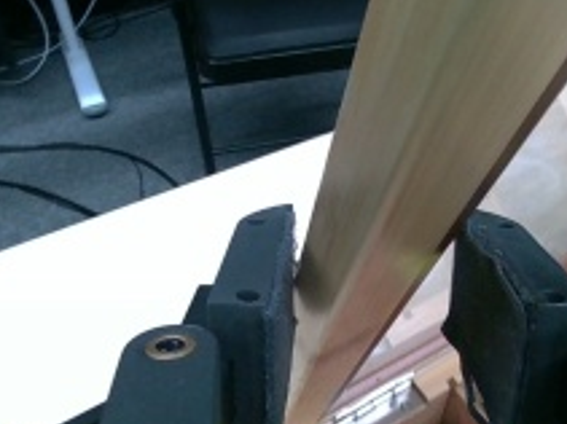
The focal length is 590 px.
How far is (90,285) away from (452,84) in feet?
1.18

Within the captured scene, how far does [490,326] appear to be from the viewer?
8.4cm

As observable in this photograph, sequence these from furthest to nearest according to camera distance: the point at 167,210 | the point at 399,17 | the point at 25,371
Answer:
the point at 167,210
the point at 25,371
the point at 399,17

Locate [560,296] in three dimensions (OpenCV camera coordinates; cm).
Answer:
(3.6, 1.1, 7.3)

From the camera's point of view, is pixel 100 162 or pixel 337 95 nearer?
pixel 100 162

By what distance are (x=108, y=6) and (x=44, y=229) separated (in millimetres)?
1130

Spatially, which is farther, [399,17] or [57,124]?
[57,124]

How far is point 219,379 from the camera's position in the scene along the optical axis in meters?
0.07

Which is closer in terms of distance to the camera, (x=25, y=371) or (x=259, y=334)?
(x=259, y=334)

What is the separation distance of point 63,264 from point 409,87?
376mm

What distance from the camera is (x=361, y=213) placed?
8.2 cm

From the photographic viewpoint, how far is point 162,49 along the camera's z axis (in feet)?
6.46

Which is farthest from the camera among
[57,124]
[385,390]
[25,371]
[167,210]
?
[57,124]

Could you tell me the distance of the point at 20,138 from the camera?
5.344ft

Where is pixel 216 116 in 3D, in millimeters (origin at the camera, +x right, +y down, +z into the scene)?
(-186, -269, 1683)

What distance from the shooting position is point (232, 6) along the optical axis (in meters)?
1.18

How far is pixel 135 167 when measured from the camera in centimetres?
151.5

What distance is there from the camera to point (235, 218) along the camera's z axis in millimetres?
425

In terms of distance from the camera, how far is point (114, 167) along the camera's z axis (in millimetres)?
1519

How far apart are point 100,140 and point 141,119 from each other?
0.430ft

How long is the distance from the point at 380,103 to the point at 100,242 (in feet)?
1.21

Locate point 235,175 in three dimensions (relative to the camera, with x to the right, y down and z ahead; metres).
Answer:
(-0.037, -0.028, 0.461)

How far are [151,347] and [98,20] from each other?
7.431 feet
